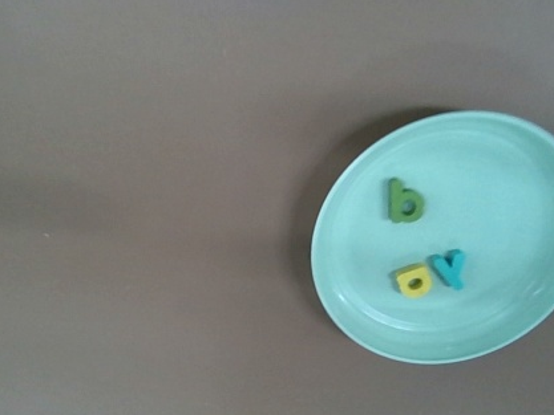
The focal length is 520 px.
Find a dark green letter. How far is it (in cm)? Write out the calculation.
Location: (404, 202)
Edges: (388, 200), (423, 200)
Apparent size = 423 - 388 = 35 px
Physical size ≈ 2.5 cm
Depth = focal length * physical size / apparent size = 520 * 2.5 / 35 = 37.1 cm
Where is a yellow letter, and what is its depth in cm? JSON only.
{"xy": [416, 283], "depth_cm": 40.2}
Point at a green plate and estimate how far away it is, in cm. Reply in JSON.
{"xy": [536, 163], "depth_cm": 35.1}
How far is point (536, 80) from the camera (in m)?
0.34
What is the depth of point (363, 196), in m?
0.37
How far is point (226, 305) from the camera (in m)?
0.41
